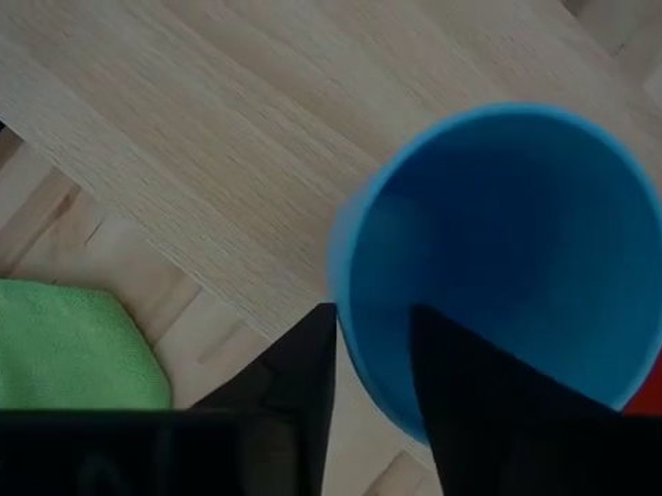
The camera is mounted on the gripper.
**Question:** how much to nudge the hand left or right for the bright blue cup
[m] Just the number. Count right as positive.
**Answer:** 0.052

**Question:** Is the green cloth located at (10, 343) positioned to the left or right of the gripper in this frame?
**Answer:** left

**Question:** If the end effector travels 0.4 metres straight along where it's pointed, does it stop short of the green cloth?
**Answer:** no

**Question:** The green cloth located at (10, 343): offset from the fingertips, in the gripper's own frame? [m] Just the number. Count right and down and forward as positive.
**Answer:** -0.247, 0.114, 0.177

